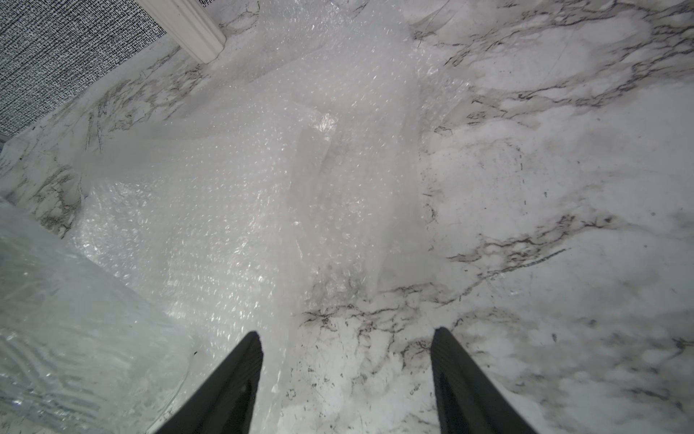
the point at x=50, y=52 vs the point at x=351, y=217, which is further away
the point at x=50, y=52
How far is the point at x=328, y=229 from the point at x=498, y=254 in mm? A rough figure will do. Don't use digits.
one hundred thirty-four millimetres
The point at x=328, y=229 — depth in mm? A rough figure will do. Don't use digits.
two hundred twenty-two millimetres
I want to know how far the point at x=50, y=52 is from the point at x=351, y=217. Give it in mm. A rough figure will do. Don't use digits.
six hundred eighty-three millimetres
